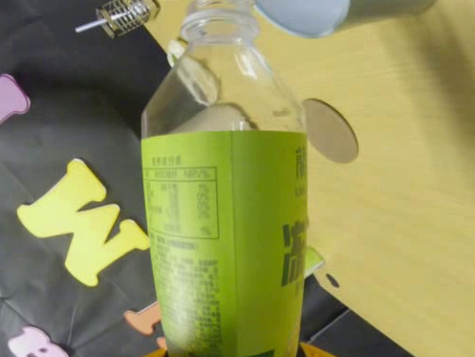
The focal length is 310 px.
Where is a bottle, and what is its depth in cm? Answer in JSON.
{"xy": [226, 254], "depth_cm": 9.2}
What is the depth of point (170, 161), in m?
0.089
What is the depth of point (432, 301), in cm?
43.3
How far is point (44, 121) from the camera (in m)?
0.668
